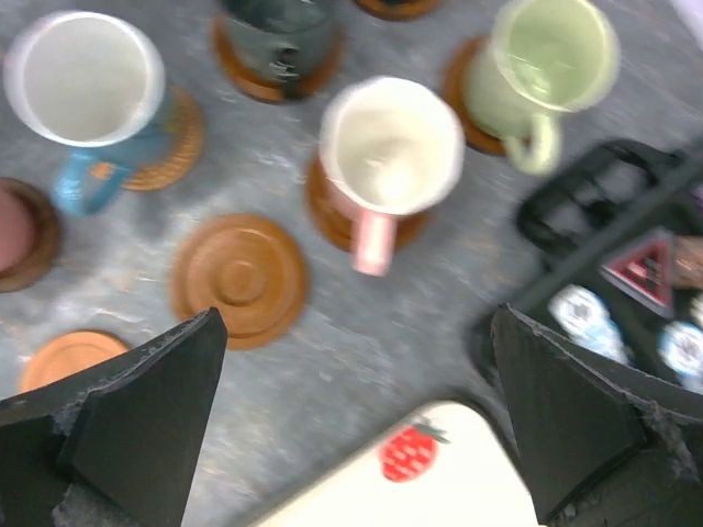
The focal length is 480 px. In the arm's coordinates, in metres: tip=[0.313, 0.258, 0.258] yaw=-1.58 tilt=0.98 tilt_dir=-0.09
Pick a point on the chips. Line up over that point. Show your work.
Chips: pixel (687, 347)
Going straight down, the gripper lands at: (322, 311)
Gap right in the picture ≈ 0.285 m
Gap up in the picture ≈ -0.027 m
Picture right, in the arm's axes = (cos(yaw), sin(yaw)) = (cos(-1.58), sin(-1.58)) = (-0.009, -1.000)
Picture up, in the arm's axes = (-sin(yaw), cos(yaw)) = (1.000, -0.009)
Move = gap right × picture right + gap up × picture up = 0.285 × (-0.009, -1.000) + (-0.027) × (1.000, -0.009) = (-0.030, -0.285) m
Goal = tip + move = (0.313, 0.258) + (-0.030, -0.285) = (0.283, -0.027) m
Length of the move = √((-0.030)² + (-0.285)²) = 0.287 m
Lined up before moving (within 0.02 m)? 0.287 ≥ 0.02, so no
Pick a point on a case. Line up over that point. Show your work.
Case: pixel (618, 236)
Going straight down, the gripper lands at: (322, 311)
Gap right in the picture ≈ 0.230 m
Gap up in the picture ≈ 0.060 m
Picture right, in the arm's axes = (cos(yaw), sin(yaw)) = (cos(-1.58), sin(-1.58)) = (-0.009, -1.000)
Picture up, in the arm's axes = (-sin(yaw), cos(yaw)) = (1.000, -0.009)
Move = gap right × picture right + gap up × picture up = 0.230 × (-0.009, -1.000) + 0.060 × (1.000, -0.009) = (0.058, -0.231) m
Goal = tip + move = (0.313, 0.258) + (0.058, -0.231) = (0.371, 0.027) m
Length of the move = √(0.058² + (-0.231)²) = 0.238 m
Lined up before moving (within 0.02 m)? 0.238 ≥ 0.02, so no
